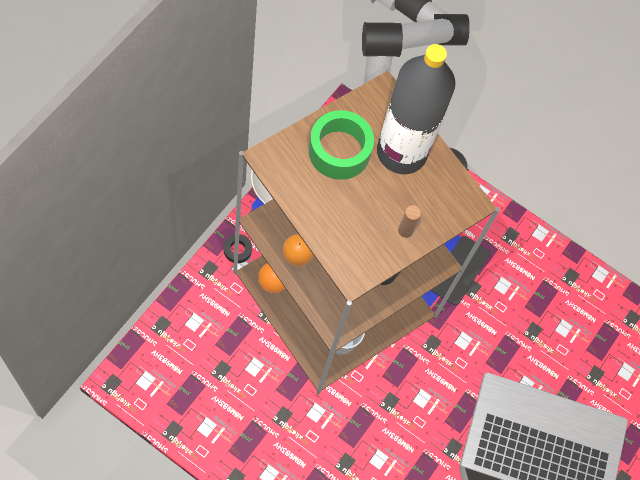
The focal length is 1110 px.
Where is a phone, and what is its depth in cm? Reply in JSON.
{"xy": [468, 275], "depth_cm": 241.1}
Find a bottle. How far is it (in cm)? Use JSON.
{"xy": [416, 111], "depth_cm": 166.9}
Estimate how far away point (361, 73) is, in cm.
365.6
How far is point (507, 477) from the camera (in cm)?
224.6
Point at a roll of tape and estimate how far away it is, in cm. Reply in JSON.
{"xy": [243, 242], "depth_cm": 238.3}
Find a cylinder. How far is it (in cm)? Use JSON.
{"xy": [409, 221], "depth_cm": 176.0}
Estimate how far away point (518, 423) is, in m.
2.291
